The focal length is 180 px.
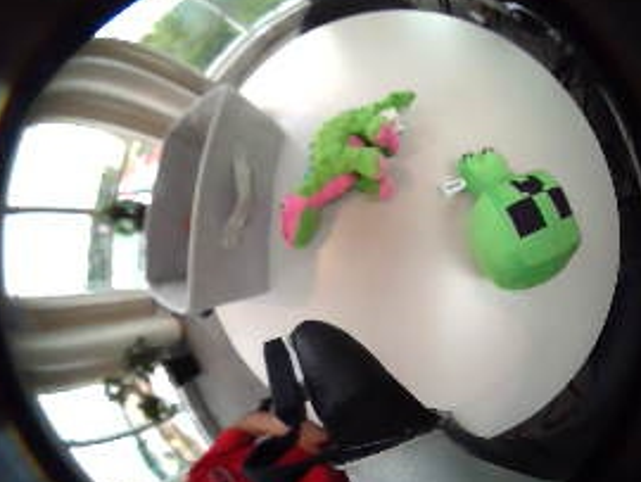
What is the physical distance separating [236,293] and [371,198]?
250mm

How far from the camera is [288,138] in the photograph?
32.7cm

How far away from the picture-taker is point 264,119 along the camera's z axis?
287mm

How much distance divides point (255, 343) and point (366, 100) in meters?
0.515

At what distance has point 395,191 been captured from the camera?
0.249m

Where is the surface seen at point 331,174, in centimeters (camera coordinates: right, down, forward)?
(1.5, -8.6, 23.1)

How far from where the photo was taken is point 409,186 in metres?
0.241

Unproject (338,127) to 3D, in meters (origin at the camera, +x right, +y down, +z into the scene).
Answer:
(0.028, -0.157, 0.228)

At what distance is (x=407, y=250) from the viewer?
9.37 inches

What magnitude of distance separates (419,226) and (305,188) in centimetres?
16.2

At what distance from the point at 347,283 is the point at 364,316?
55 millimetres

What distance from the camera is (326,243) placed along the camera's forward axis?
0.938 feet

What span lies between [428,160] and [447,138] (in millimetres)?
48

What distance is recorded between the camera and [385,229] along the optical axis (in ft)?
0.824

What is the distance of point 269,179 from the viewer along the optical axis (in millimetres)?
316

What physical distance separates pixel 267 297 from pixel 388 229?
243 mm

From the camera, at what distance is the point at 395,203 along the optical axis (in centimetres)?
24.9

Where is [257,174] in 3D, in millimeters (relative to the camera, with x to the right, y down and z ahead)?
(-104, -113, 287)
